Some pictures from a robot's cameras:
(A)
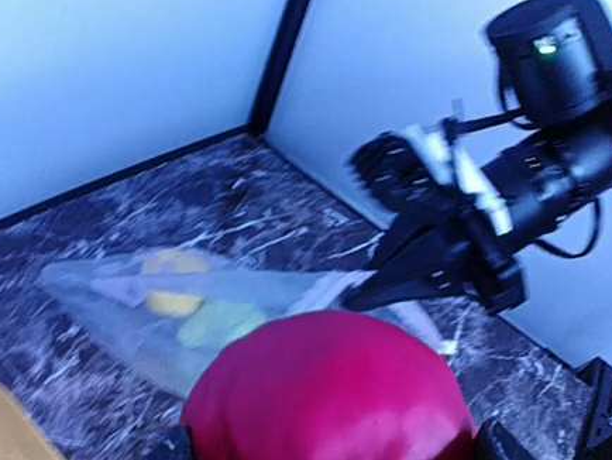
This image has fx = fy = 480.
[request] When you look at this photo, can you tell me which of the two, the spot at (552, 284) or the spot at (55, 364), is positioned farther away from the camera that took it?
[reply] The spot at (552, 284)
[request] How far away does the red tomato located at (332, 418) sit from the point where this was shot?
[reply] About 8.2 centimetres
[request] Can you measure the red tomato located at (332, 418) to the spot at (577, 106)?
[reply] About 22.7 centimetres
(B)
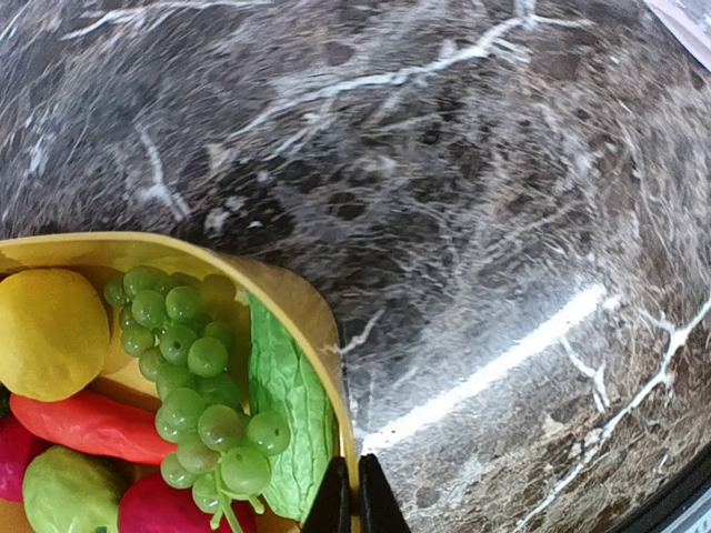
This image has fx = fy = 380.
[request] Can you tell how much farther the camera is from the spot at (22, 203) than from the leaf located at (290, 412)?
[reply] About 6.9 centimetres
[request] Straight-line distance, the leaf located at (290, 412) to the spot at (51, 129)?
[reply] About 24.7 centimetres
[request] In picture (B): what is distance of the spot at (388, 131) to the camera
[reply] About 18.4 centimetres
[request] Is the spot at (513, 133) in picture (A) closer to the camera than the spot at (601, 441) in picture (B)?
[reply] Nope
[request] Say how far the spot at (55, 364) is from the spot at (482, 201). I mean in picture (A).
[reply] About 41.3 centimetres
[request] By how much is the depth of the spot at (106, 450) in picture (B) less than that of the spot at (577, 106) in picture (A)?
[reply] 5.6 centimetres
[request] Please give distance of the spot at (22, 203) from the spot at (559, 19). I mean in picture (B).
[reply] About 37.9 centimetres
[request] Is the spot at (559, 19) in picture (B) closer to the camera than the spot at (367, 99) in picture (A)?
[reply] Yep
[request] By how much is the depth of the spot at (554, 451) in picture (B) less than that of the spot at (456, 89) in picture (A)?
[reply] 47.6 centimetres
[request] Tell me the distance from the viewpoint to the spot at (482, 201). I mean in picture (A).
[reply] About 22.5 centimetres
